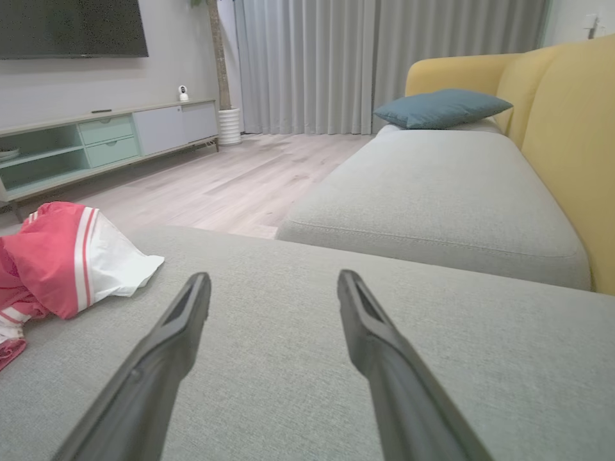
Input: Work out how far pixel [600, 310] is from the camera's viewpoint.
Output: 1.1 feet
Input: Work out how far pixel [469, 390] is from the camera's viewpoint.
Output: 0.8 feet
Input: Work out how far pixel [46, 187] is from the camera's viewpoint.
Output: 5.7 feet
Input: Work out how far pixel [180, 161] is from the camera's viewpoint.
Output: 9.6 feet
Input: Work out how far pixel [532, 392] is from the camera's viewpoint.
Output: 0.8 feet
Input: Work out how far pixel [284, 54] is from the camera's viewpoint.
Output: 12.3 feet
